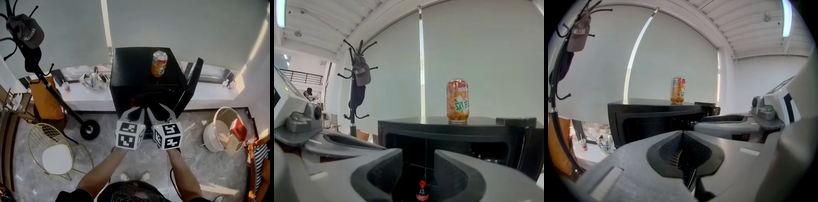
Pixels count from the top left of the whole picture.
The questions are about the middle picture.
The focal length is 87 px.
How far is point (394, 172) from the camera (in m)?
0.08
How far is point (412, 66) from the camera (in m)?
0.88
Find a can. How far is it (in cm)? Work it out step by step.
Position in the image: (456, 100)
Endpoints: (446, 101), (469, 101)
Span in pixels = 469 − 446 = 23 px
Actual span ≈ 5.8 cm
Depth = focal length × actual span / span in pixels = 87 × 5.8 / 23 = 21.9 cm
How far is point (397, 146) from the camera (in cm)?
29.0
